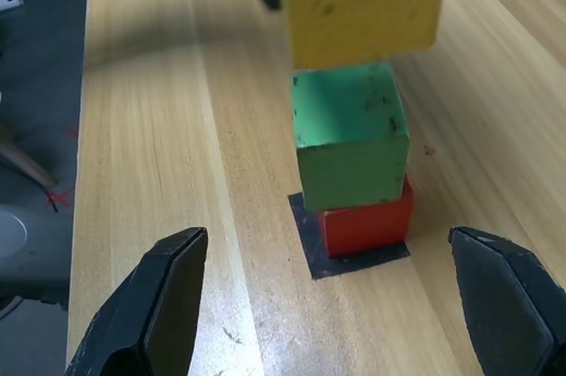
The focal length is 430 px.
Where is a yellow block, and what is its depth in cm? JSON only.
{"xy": [348, 13], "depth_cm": 10.6}
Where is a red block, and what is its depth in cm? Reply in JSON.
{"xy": [360, 228], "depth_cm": 19.3}
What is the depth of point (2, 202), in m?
1.276
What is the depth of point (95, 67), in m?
0.321
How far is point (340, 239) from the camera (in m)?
0.197
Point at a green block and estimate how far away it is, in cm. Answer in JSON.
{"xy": [351, 127], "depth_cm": 15.1}
